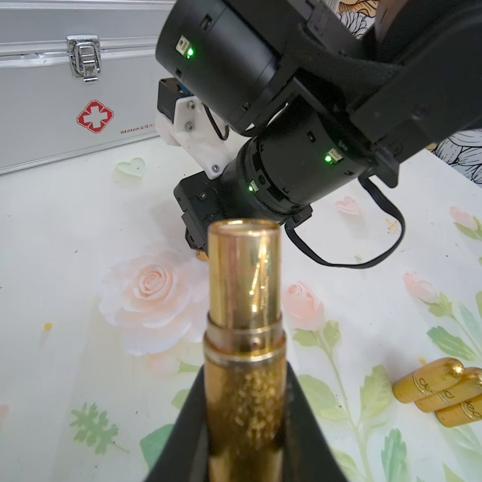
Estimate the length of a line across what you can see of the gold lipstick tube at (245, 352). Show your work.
True size ≈ 1.8 cm
Edge pixels: (204, 354), (285, 352)
Size in pixels = sqrt((285 - 204)^2 + (354 - 352)^2) = 81 px
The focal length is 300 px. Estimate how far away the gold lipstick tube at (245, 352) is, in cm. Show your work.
Distance = focal length * true size / size in pixels = 300 * 1.8 / 81 = 6.7 cm
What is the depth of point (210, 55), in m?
0.141
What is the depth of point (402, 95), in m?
0.117
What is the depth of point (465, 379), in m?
0.233
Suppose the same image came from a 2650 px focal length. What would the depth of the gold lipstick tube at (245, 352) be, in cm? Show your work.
Distance = focal length * true size / size in pixels = 2650 * 1.8 / 81 = 58.9 cm
